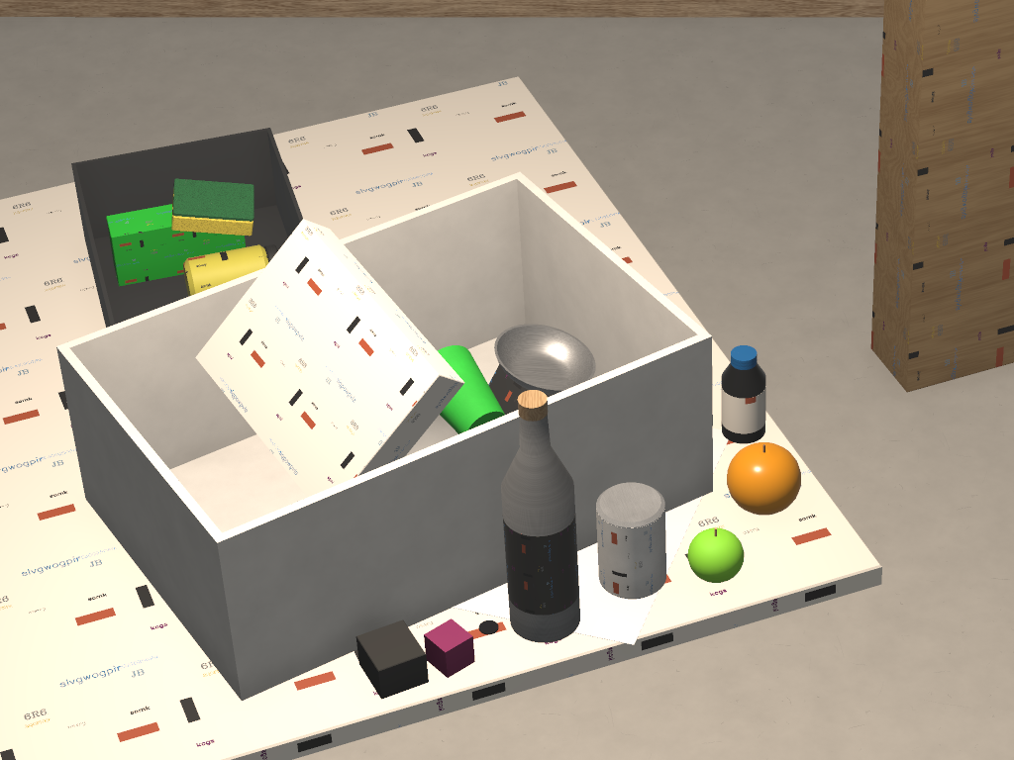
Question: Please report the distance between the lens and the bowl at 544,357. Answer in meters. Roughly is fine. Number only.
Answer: 3.1

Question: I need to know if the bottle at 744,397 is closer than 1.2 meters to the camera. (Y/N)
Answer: N

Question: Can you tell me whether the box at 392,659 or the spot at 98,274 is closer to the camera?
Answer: box at 392,659

